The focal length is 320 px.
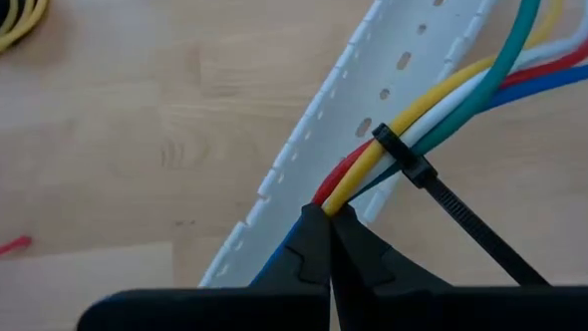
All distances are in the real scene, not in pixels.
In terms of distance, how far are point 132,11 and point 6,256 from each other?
176 millimetres

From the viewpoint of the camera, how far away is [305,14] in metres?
0.210

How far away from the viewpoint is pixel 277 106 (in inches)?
7.83

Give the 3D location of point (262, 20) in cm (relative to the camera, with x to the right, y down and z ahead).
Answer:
(-2.1, -9.6, 21.3)

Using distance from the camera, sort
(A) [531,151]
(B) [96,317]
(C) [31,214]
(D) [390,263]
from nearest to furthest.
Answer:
(B) [96,317] < (D) [390,263] < (A) [531,151] < (C) [31,214]

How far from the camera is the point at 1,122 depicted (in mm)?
217

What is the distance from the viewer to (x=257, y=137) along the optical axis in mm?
197

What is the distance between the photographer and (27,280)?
194 millimetres

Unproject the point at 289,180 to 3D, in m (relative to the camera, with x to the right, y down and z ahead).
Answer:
(-0.003, 0.009, 0.190)

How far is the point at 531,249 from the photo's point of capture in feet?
0.556

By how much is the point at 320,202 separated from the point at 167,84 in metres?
0.153

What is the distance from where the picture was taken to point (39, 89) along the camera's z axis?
220mm

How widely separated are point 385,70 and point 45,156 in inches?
8.80

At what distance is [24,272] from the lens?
19.6 centimetres

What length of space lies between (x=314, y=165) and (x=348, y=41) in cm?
8.2

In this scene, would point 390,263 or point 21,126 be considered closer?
point 390,263

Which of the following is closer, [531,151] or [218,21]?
[531,151]

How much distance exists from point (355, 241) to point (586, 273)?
16.9 cm

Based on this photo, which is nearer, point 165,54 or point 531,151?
point 531,151

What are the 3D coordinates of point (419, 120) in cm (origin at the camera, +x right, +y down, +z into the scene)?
(3.7, -1.3, 9.4)

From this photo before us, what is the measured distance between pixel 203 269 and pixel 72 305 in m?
0.081

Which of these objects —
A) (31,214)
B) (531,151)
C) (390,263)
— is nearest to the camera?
(390,263)

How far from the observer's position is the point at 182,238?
190mm
